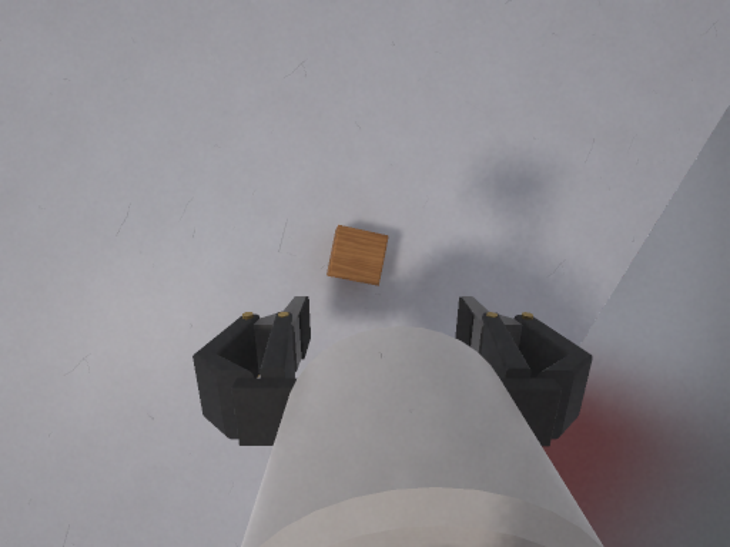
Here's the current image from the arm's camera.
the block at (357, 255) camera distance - 20.9 cm.
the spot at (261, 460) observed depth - 23.4 cm.
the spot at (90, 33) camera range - 21.4 cm.
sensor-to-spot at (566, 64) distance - 26.2 cm.
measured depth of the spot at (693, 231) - 132.6 cm.
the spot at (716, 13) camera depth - 28.1 cm.
